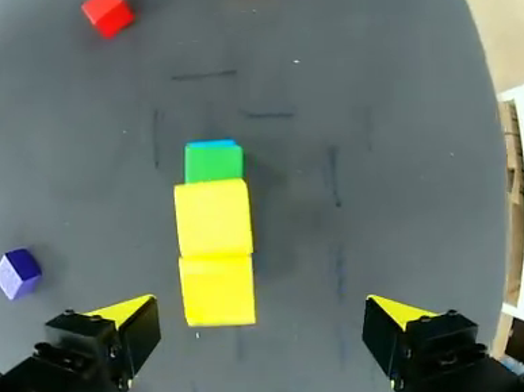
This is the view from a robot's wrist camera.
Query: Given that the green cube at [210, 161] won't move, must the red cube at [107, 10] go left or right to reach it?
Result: right
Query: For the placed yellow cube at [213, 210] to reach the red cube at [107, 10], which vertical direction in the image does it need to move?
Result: up
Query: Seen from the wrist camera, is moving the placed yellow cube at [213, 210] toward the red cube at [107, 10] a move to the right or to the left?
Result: left
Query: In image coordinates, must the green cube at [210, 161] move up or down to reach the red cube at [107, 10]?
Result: up
